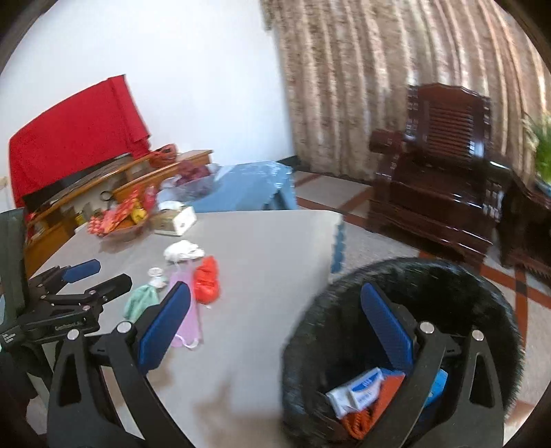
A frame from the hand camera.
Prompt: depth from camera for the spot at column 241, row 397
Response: 7.2 inches

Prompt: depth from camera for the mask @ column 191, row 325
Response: 11.2 inches

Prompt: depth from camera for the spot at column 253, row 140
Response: 87.3 inches

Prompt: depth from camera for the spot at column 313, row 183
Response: 82.9 inches

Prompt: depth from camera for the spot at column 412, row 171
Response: 44.3 inches

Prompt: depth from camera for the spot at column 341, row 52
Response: 56.3 inches

